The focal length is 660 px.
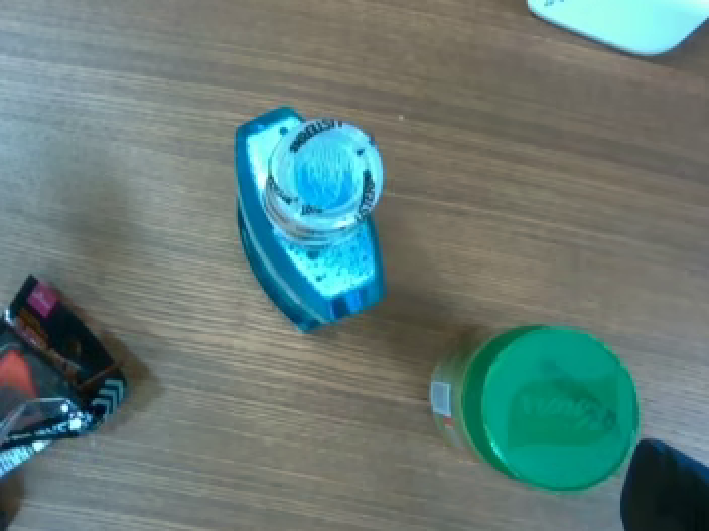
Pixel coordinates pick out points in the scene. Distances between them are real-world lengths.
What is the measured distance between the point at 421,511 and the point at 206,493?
10.9 centimetres

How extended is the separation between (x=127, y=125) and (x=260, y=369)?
149 mm

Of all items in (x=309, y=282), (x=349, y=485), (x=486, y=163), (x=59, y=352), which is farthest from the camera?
(x=486, y=163)

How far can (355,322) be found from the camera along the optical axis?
347mm

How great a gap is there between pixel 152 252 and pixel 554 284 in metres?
0.22

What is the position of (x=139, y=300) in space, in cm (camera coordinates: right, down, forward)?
(-11.2, 1.8, 33.2)

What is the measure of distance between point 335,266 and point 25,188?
8.25 inches

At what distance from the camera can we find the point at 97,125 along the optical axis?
341mm

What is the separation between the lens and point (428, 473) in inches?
13.46

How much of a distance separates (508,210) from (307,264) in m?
0.19

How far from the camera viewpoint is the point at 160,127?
34.6cm

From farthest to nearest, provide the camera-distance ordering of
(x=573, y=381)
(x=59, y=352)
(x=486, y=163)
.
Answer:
1. (x=486, y=163)
2. (x=59, y=352)
3. (x=573, y=381)

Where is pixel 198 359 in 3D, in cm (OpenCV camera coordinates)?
(-8.1, 4.8, 33.2)

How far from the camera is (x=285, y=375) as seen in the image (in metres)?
0.34

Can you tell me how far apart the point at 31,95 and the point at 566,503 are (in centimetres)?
35.7

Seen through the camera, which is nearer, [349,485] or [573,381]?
[573,381]

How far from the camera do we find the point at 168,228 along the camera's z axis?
339mm

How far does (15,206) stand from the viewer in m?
0.33

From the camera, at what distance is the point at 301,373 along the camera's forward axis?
0.34m

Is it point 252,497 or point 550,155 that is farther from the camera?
point 550,155

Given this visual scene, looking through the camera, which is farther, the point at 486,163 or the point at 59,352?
the point at 486,163

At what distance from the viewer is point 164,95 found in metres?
0.35

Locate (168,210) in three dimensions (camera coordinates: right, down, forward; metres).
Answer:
(-0.100, -0.029, 0.340)
